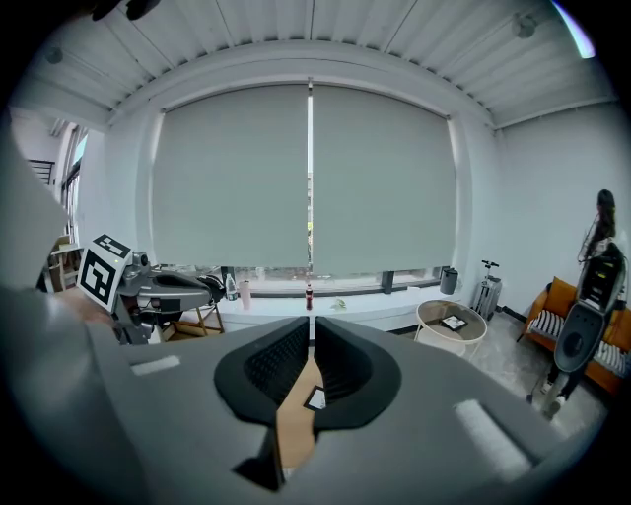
Not the pixel distance, the real one: how far is the point at (410, 229) from the point at (212, 320)? Use metres.
roughly 2.13 m
Can you measure the point at (429, 167) to the point at (442, 187)? Use metres.
roughly 0.28 m
What depth would a depth sensor at the camera report for the point at (442, 187)? Use metres.
roughly 1.30 m
What's the camera's distance to the point at (228, 315)? Use metres.
roughly 1.16 m
From where this photo was taken, how far away is the point at (332, 226)? Use metres.
roughly 1.29 m
What is the depth value of the point at (290, 223)? Use metres.
roughly 1.27 m
At what distance from the camera does the point at (410, 229) appear? Use metres.
roughly 1.35 m
